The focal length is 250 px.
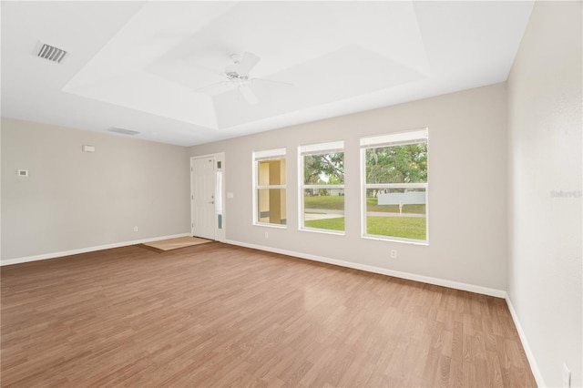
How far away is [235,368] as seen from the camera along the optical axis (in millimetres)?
1840

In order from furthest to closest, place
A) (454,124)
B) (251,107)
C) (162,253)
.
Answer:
(162,253), (251,107), (454,124)

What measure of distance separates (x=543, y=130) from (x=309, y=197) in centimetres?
365

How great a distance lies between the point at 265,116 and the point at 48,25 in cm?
280

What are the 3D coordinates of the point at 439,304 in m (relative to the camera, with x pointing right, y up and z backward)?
(1.68, -1.25, -2.84)

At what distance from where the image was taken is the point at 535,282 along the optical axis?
181 centimetres

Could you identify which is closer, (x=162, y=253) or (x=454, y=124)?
(x=454, y=124)

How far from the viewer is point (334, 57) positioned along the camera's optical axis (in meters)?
3.01

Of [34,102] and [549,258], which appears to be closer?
[549,258]

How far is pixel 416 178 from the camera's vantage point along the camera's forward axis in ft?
12.1

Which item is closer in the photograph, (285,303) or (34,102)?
(285,303)

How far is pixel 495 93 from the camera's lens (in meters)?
3.02

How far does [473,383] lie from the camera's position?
1681 millimetres

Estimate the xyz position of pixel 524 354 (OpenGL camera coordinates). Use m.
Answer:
(1.83, -1.27, -1.97)

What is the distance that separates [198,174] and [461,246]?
6.26 meters

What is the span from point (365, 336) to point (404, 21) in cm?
280

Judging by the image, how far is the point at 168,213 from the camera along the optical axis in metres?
6.89

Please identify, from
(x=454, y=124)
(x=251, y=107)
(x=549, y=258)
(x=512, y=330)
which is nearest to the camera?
(x=549, y=258)

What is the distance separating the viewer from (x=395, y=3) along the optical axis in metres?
2.01

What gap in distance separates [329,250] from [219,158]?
12.1ft

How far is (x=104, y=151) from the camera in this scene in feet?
18.6

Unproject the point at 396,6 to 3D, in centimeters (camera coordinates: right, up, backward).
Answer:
(86, 153, -205)

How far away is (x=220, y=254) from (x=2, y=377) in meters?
3.51
